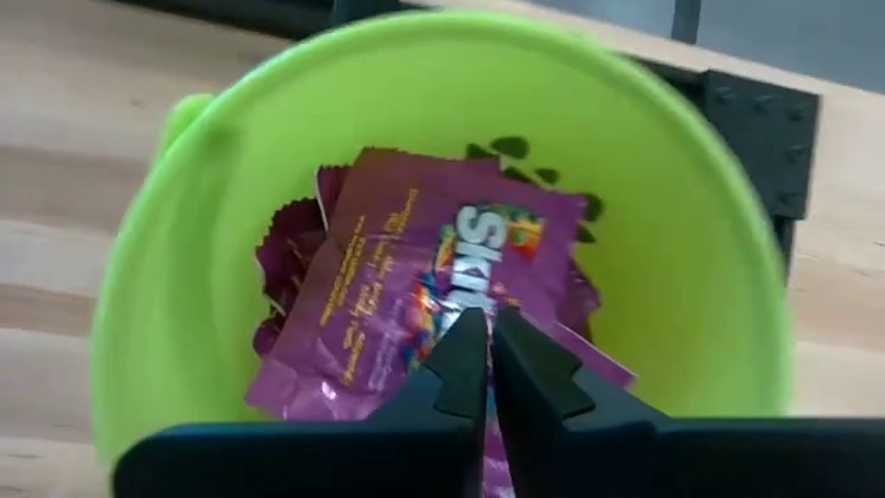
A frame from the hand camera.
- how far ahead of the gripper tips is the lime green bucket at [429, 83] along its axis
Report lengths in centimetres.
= 2.3
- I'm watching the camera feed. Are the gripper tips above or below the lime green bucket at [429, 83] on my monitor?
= below
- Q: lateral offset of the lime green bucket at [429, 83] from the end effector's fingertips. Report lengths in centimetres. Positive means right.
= -1.6
